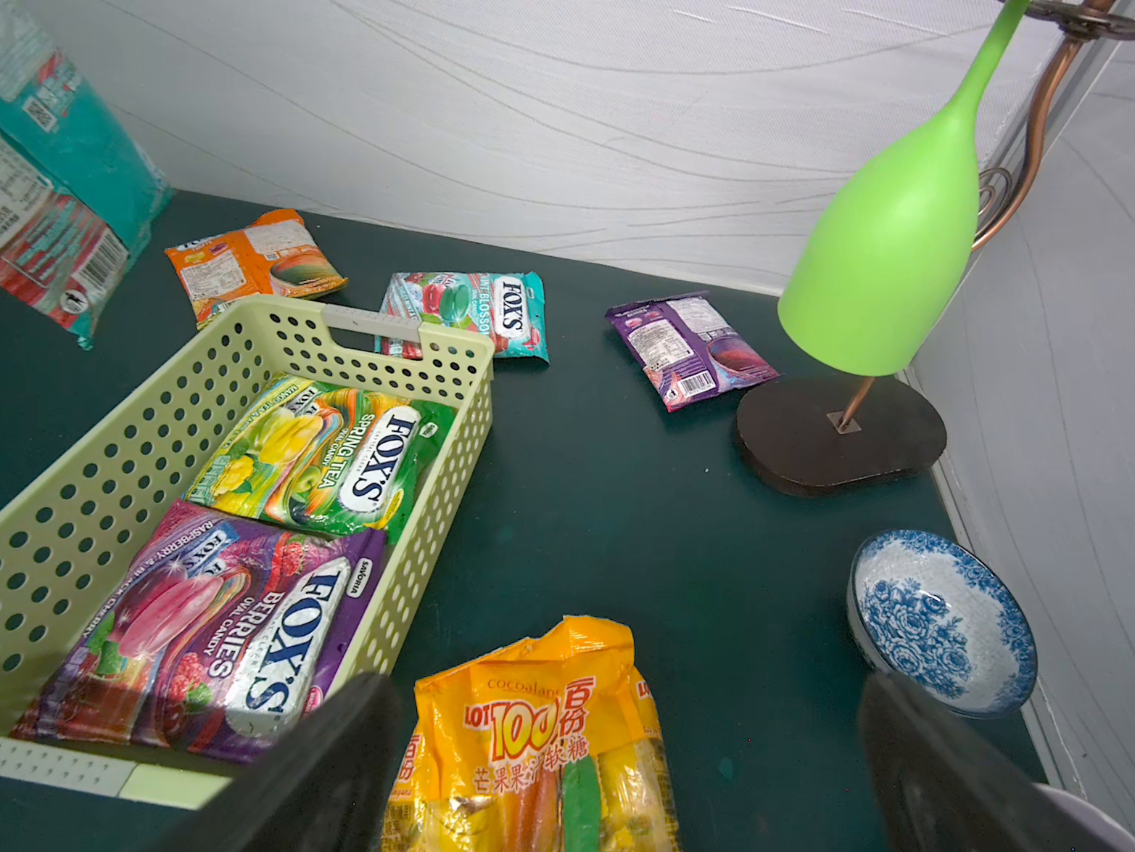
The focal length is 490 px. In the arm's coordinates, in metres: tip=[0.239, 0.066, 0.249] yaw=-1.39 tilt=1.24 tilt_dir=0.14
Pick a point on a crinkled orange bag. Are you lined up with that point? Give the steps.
Crinkled orange bag: pixel (530, 784)
Spot straight below the gripper: (570, 838)
Offset right in the image ~ -0.021 m
Offset up in the image ~ 0.018 m
Image right, in the arm's axes = (cos(yaw), sin(yaw)) = (cos(-1.39), sin(-1.39)) = (0.180, -0.984)
Image up, in the arm's axes = (-sin(yaw), cos(yaw)) = (0.984, 0.180)
Move = offset right * image right + offset up * image up = -0.021 * (0.180, -0.984) + 0.018 * (0.984, 0.180) = (0.014, 0.024) m
Goal = tip + move = (0.239, 0.066) + (0.014, 0.024) = (0.253, 0.090) m
Length of the move = sqrt(0.014**2 + 0.024**2) = 0.028 m
Lined up (within 0.02 m)? 0.028 >= 0.02, so no
